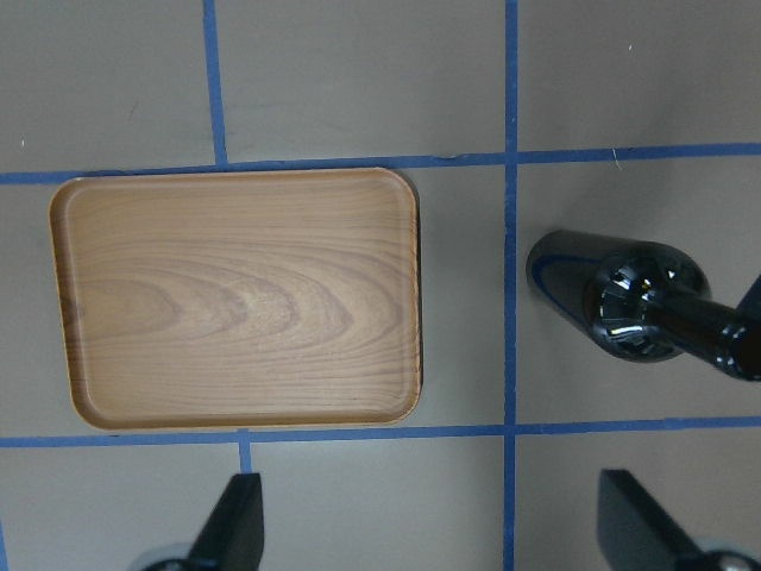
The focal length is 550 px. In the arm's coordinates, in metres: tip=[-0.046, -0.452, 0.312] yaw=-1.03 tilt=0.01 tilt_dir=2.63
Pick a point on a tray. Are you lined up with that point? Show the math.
Tray: at (239, 299)
Spot straight below the gripper: (403, 309)
Offset right in the picture ≈ -0.144 m
Offset up in the picture ≈ 0.012 m
Picture right, in the arm's axes = (cos(yaw), sin(yaw)) = (cos(-1.03), sin(-1.03)) = (0.515, -0.857)
Picture up, in the arm's axes = (-sin(yaw), cos(yaw)) = (0.857, 0.515)
Move = offset right · picture right + offset up · picture up = -0.144 · (0.515, -0.857) + 0.012 · (0.857, 0.515) = (-0.064, 0.130) m
Target = tip + move = (-0.046, -0.452) + (-0.064, 0.130) = (-0.110, -0.322) m
Length of the move = √((-0.064)² + 0.130²) = 0.145 m
Lined up (within 0.02 m)? 0.145 ≥ 0.02, so no
